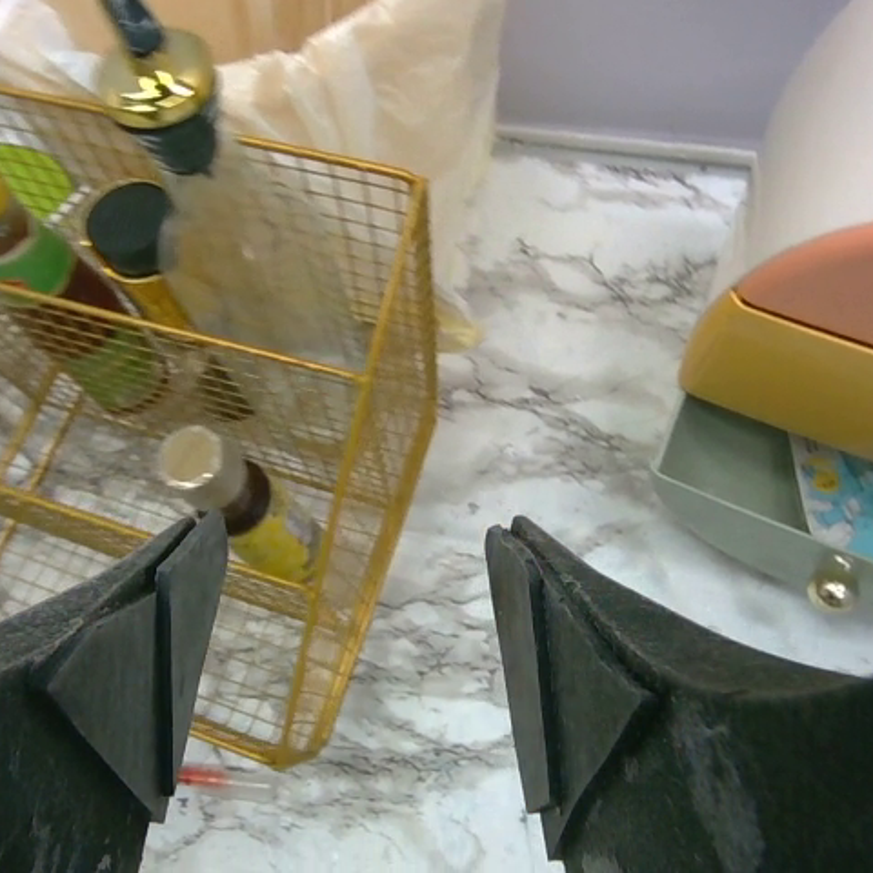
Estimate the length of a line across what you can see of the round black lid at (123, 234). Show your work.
Physical span ≈ 4.1 cm
Endpoints: (118, 274), (132, 182)
Apparent span = √((132 - 118)² + (274 - 182)²) = 93 px
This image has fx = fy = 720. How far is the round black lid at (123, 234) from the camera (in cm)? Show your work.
Depth = focal length × physical span / apparent span = 720 × 4.1 / 93 = 31.7 cm
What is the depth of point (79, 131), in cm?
30.4
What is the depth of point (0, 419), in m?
0.513
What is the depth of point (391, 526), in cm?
42.4
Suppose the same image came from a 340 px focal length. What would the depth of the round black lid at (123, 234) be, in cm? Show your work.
Depth = focal length × physical span / apparent span = 340 × 4.1 / 93 = 15.0 cm
